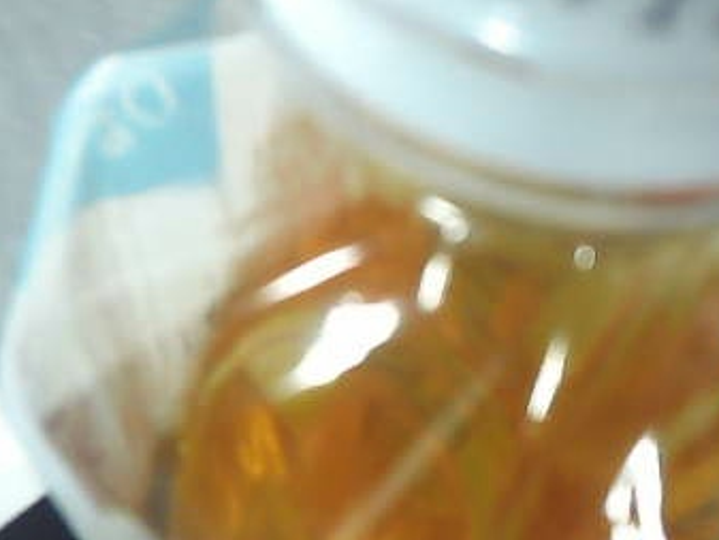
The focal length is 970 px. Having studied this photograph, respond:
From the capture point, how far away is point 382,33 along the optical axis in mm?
246

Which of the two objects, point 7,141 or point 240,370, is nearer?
point 240,370

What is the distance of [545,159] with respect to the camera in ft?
0.754

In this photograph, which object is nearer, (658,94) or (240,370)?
(240,370)

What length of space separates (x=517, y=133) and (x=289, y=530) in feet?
0.428

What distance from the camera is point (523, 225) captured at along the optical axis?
212 mm

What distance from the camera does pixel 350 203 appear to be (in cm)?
21.1

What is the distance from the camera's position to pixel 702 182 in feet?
0.715

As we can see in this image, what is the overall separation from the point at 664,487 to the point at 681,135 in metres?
0.147

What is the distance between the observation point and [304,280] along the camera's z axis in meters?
0.193

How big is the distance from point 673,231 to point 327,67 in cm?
9.4

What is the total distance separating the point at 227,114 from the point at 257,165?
0.018 metres

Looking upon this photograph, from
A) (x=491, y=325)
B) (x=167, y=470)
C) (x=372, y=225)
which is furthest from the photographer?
(x=372, y=225)

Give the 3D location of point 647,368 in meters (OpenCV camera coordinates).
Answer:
(0.055, 0.019, 0.186)

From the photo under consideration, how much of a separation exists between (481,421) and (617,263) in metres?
0.074

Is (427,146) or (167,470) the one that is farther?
(427,146)

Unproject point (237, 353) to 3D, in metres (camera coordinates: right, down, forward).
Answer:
(-0.020, 0.014, 0.164)

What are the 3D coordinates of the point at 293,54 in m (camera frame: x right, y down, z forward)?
(-0.017, -0.054, 0.241)

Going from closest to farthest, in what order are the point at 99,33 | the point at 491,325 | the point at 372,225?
the point at 491,325 < the point at 372,225 < the point at 99,33

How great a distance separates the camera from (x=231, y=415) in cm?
13.8

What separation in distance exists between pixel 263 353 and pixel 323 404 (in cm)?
2.6

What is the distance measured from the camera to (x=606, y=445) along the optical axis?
108 millimetres

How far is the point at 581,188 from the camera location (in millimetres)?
224
